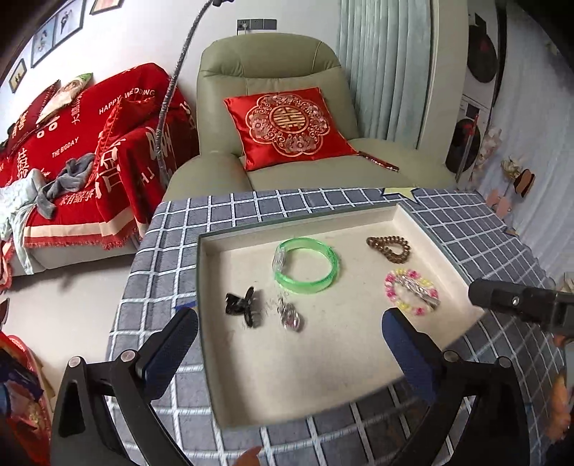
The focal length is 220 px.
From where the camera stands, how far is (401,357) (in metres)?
0.081

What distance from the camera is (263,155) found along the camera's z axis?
0.697 meters

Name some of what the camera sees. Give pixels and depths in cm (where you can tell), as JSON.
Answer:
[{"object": "pale green leather armchair", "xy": [272, 89], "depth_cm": 81.4}, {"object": "red wedding throw", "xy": [85, 143]}, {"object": "shallow cream rectangular tray", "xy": [305, 365], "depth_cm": 17.7}, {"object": "red embroidered satin cushion", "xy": [288, 125], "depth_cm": 71.6}, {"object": "brown spiral coil hair tie", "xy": [389, 247]}, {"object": "translucent green plastic bangle", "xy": [307, 265]}]

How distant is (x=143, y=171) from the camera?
1.922 ft

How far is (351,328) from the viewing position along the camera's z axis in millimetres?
202

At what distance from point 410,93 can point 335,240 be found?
3.046ft

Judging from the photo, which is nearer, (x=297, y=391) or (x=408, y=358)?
(x=408, y=358)

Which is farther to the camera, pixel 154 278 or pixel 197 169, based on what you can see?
pixel 197 169

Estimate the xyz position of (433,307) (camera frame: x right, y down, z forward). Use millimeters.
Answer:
(170, 74, 214)

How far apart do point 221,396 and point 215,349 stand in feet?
0.154

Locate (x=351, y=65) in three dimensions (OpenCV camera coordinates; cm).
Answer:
(37.8, -109.5, 97.6)

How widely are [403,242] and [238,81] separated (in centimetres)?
97.3

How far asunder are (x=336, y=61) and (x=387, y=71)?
0.293 metres

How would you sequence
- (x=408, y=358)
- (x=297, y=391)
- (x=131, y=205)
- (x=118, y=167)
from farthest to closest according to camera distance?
1. (x=131, y=205)
2. (x=118, y=167)
3. (x=297, y=391)
4. (x=408, y=358)

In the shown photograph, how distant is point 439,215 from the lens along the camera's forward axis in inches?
13.99

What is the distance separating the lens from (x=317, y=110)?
0.764m

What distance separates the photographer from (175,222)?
32.5 centimetres

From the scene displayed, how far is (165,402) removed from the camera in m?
0.142
